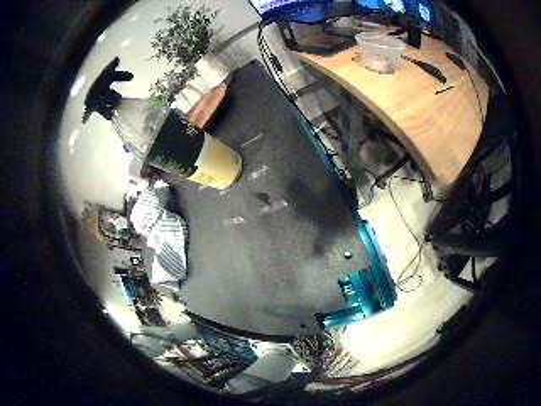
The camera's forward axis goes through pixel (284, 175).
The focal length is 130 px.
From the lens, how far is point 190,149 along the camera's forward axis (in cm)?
13.6

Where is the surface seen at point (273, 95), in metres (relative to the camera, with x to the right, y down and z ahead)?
(-0.036, -0.187, 0.283)

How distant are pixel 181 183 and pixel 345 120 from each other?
2.268ft

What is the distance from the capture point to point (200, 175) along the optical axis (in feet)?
0.539

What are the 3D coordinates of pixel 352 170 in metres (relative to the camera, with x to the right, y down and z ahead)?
(0.484, -0.011, 0.883)

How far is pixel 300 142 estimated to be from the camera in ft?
0.672

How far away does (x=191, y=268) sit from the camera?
0.671 feet

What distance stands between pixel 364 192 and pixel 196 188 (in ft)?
3.071

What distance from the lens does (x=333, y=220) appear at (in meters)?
0.147

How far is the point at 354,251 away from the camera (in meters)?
0.125

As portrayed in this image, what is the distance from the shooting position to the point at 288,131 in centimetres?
22.3

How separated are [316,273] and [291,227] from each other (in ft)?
0.229

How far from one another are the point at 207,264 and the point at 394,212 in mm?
1073

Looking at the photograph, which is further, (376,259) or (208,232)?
(208,232)

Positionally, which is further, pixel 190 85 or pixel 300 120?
pixel 190 85

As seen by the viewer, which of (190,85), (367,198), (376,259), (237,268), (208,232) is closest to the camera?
(376,259)

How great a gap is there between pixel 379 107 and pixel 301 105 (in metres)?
0.816

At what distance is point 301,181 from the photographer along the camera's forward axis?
0.594 feet

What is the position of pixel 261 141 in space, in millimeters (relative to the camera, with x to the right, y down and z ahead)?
(-51, -59, 240)

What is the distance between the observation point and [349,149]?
2.229 feet

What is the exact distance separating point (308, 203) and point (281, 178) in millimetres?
58

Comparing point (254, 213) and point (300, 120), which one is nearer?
point (254, 213)

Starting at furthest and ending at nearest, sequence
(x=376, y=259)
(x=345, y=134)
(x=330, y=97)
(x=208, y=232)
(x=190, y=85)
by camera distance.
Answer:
(x=330, y=97)
(x=345, y=134)
(x=190, y=85)
(x=208, y=232)
(x=376, y=259)
